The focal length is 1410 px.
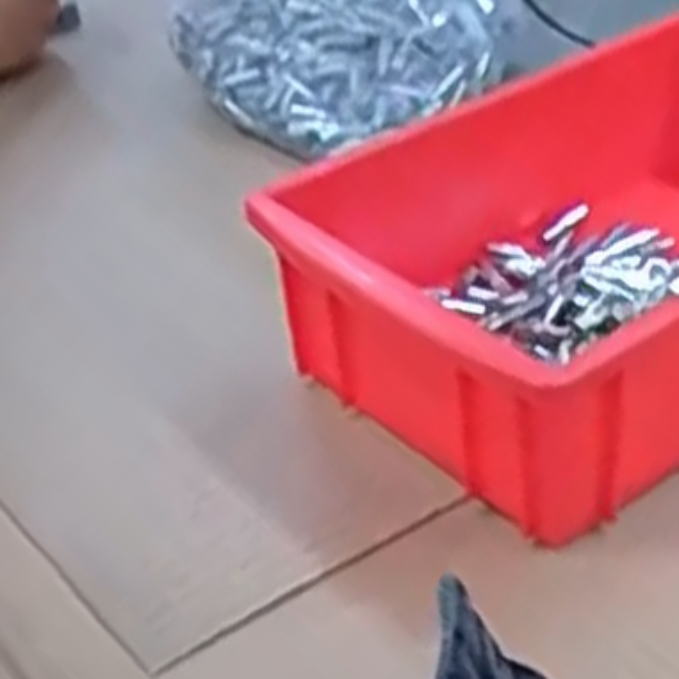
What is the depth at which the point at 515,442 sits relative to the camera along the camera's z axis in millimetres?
357

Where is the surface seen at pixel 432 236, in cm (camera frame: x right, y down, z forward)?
(3.1, -3.5, 47.4)

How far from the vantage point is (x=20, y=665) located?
374 millimetres

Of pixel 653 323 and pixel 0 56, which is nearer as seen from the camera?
pixel 653 323

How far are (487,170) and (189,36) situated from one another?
0.603ft

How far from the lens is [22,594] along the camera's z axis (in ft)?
1.273

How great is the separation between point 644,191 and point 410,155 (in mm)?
112

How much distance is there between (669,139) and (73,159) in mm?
248

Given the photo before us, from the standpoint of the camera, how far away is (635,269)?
17.88 inches

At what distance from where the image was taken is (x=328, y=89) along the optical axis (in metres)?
0.566

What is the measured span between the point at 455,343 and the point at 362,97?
0.223 m

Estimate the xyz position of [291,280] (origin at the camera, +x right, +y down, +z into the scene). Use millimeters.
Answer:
(-14, -18, 424)

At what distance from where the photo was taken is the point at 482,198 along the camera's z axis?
1.580 ft

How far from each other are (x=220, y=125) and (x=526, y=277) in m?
0.188

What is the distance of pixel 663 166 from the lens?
1.705 feet

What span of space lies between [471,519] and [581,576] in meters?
0.039

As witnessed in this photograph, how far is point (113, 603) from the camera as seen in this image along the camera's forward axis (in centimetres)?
37.9

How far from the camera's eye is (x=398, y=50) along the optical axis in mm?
576

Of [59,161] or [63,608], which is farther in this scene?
[59,161]

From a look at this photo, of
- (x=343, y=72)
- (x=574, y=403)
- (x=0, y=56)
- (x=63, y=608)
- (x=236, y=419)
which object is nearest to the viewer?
(x=574, y=403)

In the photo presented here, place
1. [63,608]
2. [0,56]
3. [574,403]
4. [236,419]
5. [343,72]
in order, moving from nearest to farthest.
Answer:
[574,403], [63,608], [236,419], [343,72], [0,56]

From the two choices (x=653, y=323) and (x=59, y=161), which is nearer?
(x=653, y=323)

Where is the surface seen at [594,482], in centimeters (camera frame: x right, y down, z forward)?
(6.7, 3.8, 36.8)
